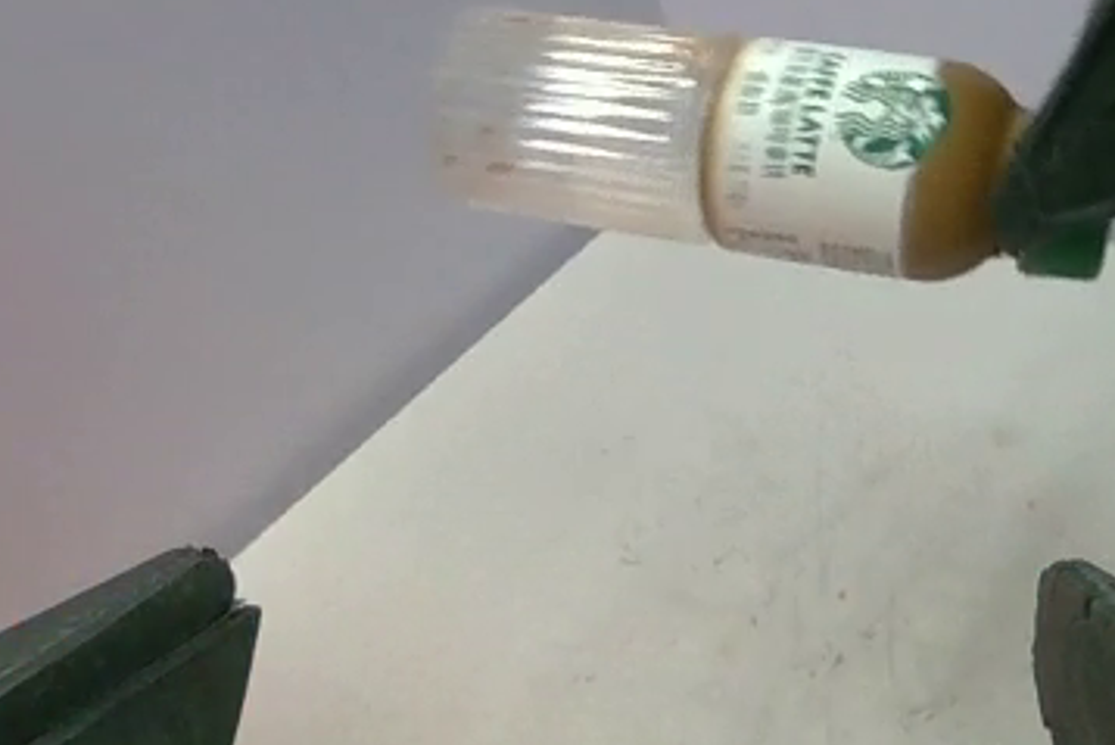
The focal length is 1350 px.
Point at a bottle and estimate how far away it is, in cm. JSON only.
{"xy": [780, 148], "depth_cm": 30.5}
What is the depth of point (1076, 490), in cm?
68.0
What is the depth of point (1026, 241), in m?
0.296
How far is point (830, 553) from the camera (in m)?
0.693
